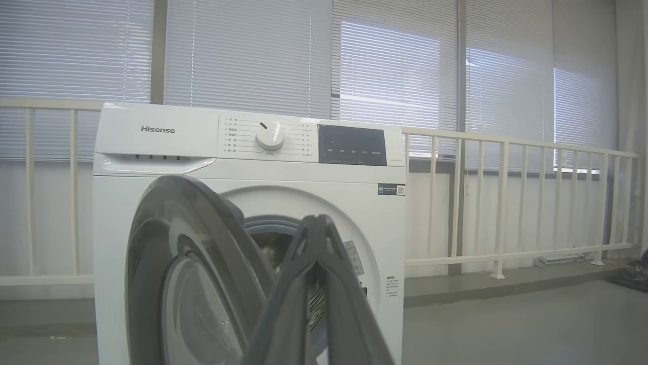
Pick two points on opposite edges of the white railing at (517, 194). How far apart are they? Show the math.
True size: about 69.6 cm
Opposite edges: (512, 259), (523, 139)
Size in the image = sqrt((523 - 512)^2 + (259 - 139)^2) = 121 px
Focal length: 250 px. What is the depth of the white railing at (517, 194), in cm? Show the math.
Distance = focal length * true size / size in the image = 250 * 69.6 / 121 = 143.8 cm
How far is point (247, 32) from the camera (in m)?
1.21
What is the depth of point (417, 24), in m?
1.42
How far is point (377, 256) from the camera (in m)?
0.53
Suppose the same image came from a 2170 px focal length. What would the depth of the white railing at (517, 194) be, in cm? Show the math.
Distance = focal length * true size / size in the image = 2170 * 69.6 / 121 = 1248.2 cm
